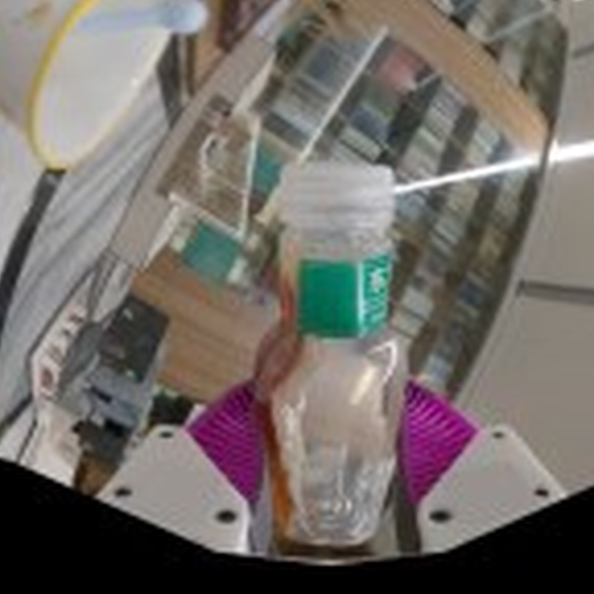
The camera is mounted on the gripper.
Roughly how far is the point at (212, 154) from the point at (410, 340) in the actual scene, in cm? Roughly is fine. 226
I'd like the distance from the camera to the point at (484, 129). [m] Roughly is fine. 2.58
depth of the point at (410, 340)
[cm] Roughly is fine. 263
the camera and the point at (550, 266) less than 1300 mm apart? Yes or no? No
